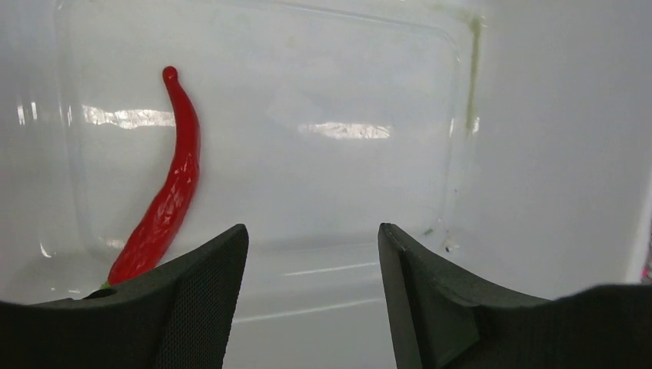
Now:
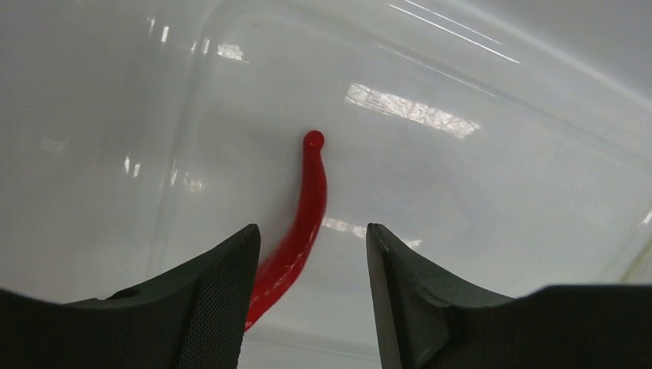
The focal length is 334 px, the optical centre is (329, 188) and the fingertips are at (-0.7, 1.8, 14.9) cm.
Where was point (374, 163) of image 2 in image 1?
[225, 79]
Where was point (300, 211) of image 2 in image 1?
[178, 133]
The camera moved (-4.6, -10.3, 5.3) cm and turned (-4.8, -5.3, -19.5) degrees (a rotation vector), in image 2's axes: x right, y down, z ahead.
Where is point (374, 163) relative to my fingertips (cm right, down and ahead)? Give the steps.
In image 1: (225, 79)
Lens distortion: small
Corrected for the turn = (225, 79) rotated by (4.8, 5.3, 19.5) degrees = (302, 26)
Parallax in y = 26 − 163 = -137 px
Pixels from centre = 26 − 188 = -162 px
Depth = (focal length × move down − pixels from centre × move ahead) ÷ parallax = (334 × (-10.3) − (-162) × 5.3) ÷ (-137) = (-3440.2 − (-858.6)) ÷ (-137) = -2581.6 ÷ (-137) = 18.8 cm
Right of the camera = (x − centre x) × depth ÷ focal length = (374 − 329) × 18.8 ÷ 334 = 2.5 cm
Down from the camera = (y − centre y) × depth ÷ focal length = (163 − 188) × 18.8 ÷ 334 = -1.4 cm
Offset = (right, down, depth) − fingertips = (2.5, -1.4, 18.8) − (-0.7, 1.8, 14.9) = (3.2, -3.2, 3.9) cm
If I closed now, would that point be between the fingertips? no
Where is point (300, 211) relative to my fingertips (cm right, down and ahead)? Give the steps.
In image 1: (178, 133)
Lens distortion: small
Corrected for the turn = (178, 133) rotated by (4.8, 5.3, 19.5) degrees = (241, 65)
Parallax in y = 65 − 211 = -146 px
Pixels from centre = 65 − 188 = -123 px
Depth = (focal length × move down − pixels from centre × move ahead) ÷ parallax = (334 × (-10.3) − (-123) × 5.3) ÷ (-146) = (-3440.2 − (-651.9)) ÷ (-146) = -2788.3 ÷ (-146) = 19.1 cm
Right of the camera = (x − centre x) × depth ÷ focal length = (300 − 329) × 19.1 ÷ 334 = -1.7 cm
Down from the camera = (y − centre y) × depth ÷ focal length = (211 − 188) × 19.1 ÷ 334 = 1.3 cm
Offset = (right, down, depth) − fingertips = (-1.7, 1.3, 19.1) − (-0.7, 1.8, 14.9) = (-1.0, -0.5, 4.2) cm
If I closed now, would that point be between the fingertips? no
